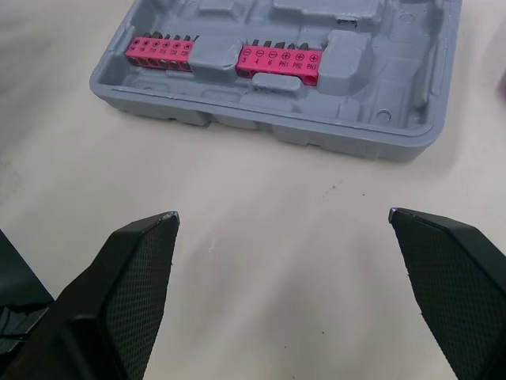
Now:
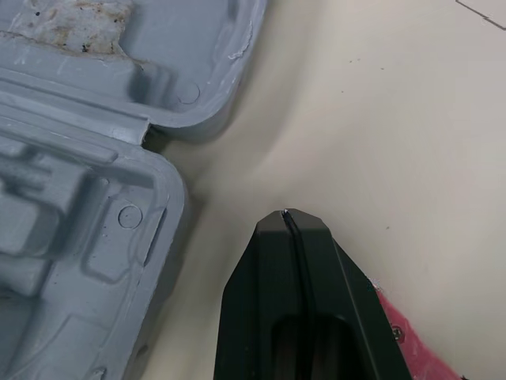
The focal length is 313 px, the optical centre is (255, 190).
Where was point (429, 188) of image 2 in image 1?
out of view
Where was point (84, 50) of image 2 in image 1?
out of view
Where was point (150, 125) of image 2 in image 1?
out of view
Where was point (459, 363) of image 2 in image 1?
out of view
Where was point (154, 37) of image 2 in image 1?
out of view
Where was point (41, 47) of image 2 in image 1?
out of view
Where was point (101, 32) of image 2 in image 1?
out of view
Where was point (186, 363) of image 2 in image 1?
[465, 65]
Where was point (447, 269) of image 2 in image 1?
out of view
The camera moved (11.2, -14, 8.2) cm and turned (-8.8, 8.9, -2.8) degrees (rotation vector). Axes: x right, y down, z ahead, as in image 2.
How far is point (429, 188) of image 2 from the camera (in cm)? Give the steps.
Match in image 1: out of view, so can't triangulate
Depth ≈ 10.6 cm
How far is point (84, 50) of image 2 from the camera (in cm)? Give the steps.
Match in image 1: out of view, so can't triangulate
Depth ≈ 12.0 cm
